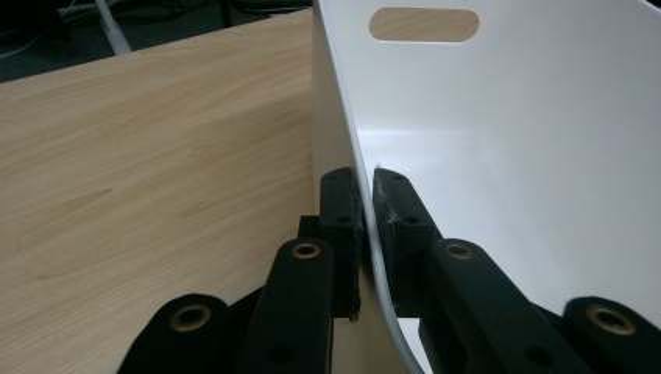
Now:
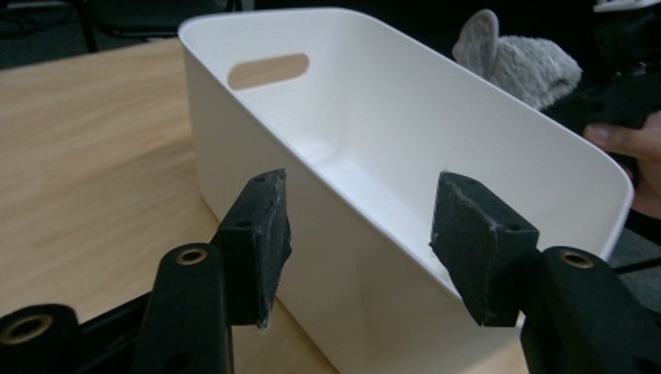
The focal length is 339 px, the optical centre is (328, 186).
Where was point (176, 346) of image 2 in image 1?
on the gripper
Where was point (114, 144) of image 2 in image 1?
[251, 116]
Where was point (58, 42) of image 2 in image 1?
[199, 22]
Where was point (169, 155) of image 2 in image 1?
[302, 131]
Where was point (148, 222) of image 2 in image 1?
[282, 202]
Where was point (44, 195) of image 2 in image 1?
[190, 164]
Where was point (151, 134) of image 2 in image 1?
[285, 108]
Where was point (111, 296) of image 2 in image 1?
[245, 278]
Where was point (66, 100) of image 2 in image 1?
[210, 71]
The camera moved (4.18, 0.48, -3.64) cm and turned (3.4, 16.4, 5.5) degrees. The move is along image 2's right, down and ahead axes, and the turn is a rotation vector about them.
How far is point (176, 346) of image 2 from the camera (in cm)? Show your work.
In image 1: it moves with the camera, so can't triangulate
Depth ~ 4.9 cm
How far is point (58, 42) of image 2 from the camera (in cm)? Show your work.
In image 1: (199, 22)
Lens distortion: small
Without the rotation = (199, 22) rotated by (-3.4, -16.4, -5.5) degrees = (59, 40)
Disparity in y = 40 - 42 = -2 px, too small to triangulate
Depth ~ 148.7 cm
